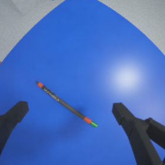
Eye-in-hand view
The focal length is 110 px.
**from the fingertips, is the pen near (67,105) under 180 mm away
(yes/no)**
Yes.

